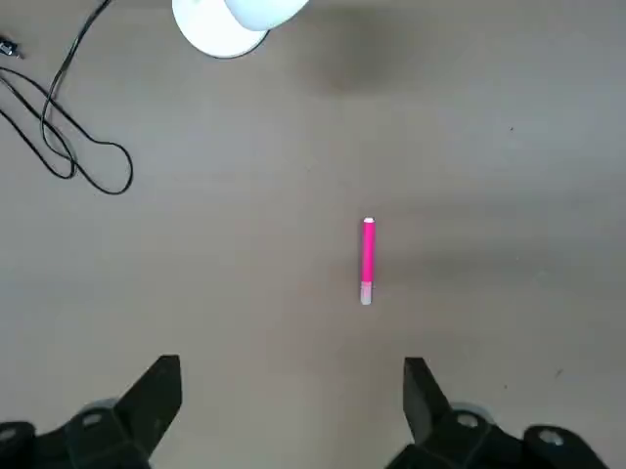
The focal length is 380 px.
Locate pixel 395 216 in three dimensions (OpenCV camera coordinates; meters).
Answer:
(0.121, -0.035, 0.568)

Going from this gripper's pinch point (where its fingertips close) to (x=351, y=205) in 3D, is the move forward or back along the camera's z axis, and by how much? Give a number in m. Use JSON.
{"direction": "forward", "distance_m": 0.411}

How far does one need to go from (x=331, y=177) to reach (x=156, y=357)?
401 mm

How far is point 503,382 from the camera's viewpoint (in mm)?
610

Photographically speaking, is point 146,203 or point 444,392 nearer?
point 146,203

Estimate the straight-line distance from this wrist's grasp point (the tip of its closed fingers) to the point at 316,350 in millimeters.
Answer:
467

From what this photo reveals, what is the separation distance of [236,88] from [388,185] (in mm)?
261

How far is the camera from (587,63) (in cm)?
52.9

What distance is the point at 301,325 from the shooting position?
599 millimetres

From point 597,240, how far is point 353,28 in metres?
0.479

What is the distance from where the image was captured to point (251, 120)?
1.802ft

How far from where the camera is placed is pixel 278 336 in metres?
0.603

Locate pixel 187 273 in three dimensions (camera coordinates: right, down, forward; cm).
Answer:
(-19.8, 5.2, 58.8)

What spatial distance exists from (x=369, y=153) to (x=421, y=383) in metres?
0.471

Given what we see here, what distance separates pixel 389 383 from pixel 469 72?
48.6cm

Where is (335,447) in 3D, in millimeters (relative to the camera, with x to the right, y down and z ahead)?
(34, 349, 634)

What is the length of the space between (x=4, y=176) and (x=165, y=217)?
0.251m

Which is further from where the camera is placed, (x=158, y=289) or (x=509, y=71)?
(x=158, y=289)

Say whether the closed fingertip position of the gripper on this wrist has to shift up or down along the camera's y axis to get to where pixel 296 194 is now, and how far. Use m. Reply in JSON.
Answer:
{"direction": "up", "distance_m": 0.118}

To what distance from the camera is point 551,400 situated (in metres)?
0.615

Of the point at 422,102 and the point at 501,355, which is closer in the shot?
the point at 422,102

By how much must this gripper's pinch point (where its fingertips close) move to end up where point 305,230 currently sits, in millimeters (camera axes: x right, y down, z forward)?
(-6, -66, 418)

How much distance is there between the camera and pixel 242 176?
0.563 meters

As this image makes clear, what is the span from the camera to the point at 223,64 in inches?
21.14

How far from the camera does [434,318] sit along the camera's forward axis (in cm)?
59.3
